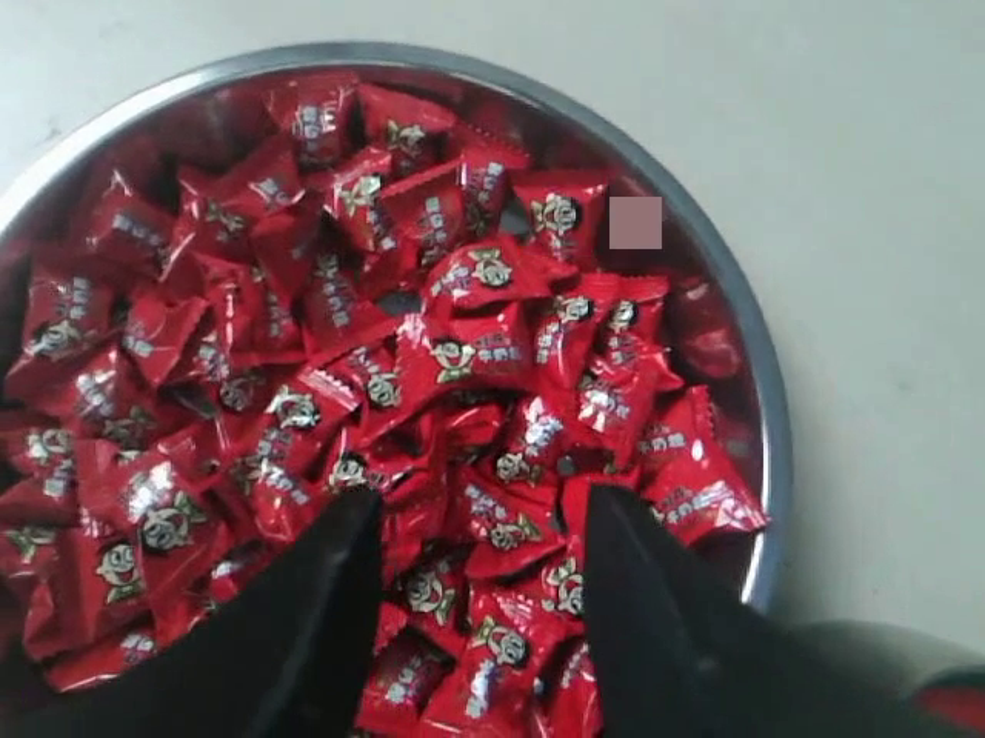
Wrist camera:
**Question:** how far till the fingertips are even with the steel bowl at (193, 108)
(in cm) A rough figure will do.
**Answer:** Around 14 cm.

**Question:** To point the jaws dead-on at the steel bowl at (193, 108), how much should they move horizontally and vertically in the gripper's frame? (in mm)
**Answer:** 86 mm to the left and 56 mm up.

